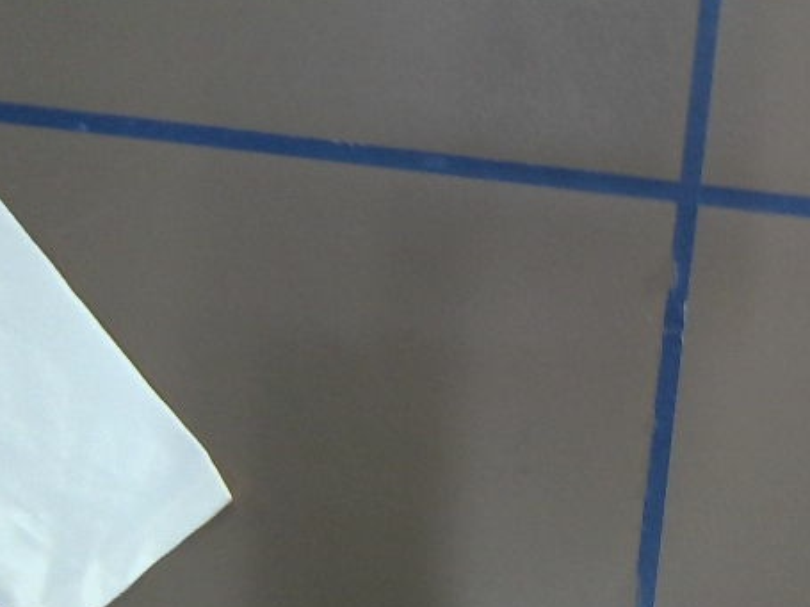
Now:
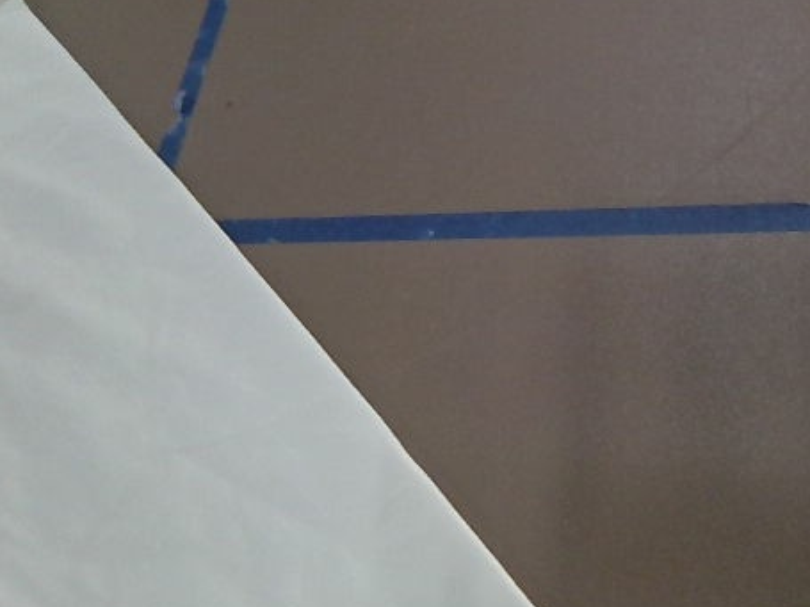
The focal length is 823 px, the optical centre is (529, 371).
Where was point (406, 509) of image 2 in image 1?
[72, 324]
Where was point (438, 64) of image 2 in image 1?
out of view
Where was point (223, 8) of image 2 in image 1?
out of view
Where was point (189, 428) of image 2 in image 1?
out of view
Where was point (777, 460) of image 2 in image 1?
[297, 309]
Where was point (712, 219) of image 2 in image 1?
[279, 145]
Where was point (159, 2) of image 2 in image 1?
out of view
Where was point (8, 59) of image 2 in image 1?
out of view
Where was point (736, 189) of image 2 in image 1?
[296, 125]
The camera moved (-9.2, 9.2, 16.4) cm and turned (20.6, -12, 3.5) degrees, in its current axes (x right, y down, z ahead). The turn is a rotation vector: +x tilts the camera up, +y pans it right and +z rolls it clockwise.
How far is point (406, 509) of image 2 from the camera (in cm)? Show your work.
Match in image 1: (72, 324)
Lens distortion: small
Corrected for the turn = (72, 324) rotated by (-20.6, 12, -3.5) degrees = (269, 642)
Shift in x = 269 - 406 = -137 px
Pixels from centre = 269 - 529 = -260 px
Depth = (focal length * move right - pixels from centre * move ahead) / shift = (823 * (-9.2) - (-260) * 16.4) / (-137) = (-7571.6 - (-4264)) / (-137) = -3307.6 / (-137) = 24.1 cm
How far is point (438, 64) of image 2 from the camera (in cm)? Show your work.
Match in image 1: out of view, so can't triangulate
Depth ~ 30.5 cm
